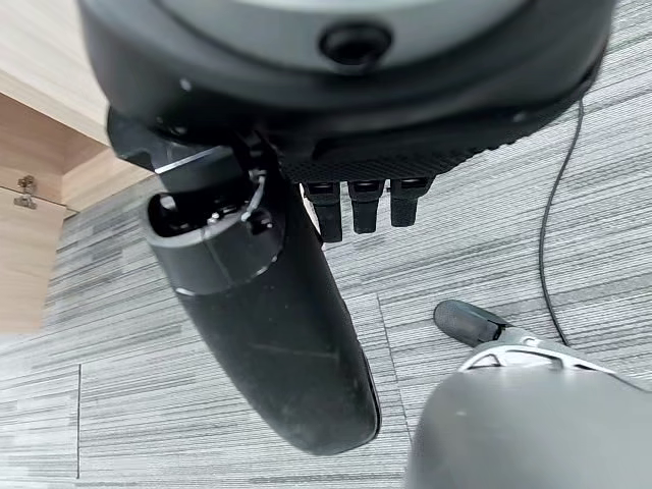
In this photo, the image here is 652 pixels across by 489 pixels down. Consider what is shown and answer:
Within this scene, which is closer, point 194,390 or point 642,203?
point 642,203

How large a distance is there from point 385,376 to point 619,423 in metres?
0.503

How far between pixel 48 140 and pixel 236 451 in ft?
3.533

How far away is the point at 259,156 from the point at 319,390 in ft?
0.226

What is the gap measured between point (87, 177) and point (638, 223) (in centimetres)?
133.4

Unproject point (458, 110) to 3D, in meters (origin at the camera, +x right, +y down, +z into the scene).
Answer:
(0.022, -0.024, 0.050)

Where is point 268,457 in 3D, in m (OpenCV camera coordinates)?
(-0.124, 0.442, 0.670)

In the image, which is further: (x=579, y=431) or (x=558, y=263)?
(x=558, y=263)

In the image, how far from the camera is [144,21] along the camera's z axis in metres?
0.039

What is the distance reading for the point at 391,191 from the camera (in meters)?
0.136

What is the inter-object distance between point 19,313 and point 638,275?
1457 millimetres

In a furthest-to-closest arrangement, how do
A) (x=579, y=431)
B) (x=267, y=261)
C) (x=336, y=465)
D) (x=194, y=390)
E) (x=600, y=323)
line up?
(x=194, y=390)
(x=336, y=465)
(x=600, y=323)
(x=579, y=431)
(x=267, y=261)

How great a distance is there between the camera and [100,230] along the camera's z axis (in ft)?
3.392

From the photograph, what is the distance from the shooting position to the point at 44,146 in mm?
946

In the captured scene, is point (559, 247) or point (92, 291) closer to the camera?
point (559, 247)

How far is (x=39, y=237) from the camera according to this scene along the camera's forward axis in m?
0.929

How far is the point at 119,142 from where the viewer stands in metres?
0.060

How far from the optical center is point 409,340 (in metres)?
0.592

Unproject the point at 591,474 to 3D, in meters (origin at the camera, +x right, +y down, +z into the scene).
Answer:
(0.083, 0.068, 0.094)

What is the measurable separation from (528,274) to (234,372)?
0.593 m

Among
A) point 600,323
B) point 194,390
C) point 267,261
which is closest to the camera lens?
point 267,261

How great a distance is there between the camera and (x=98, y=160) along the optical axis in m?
0.945

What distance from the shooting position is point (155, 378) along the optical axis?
0.816 metres
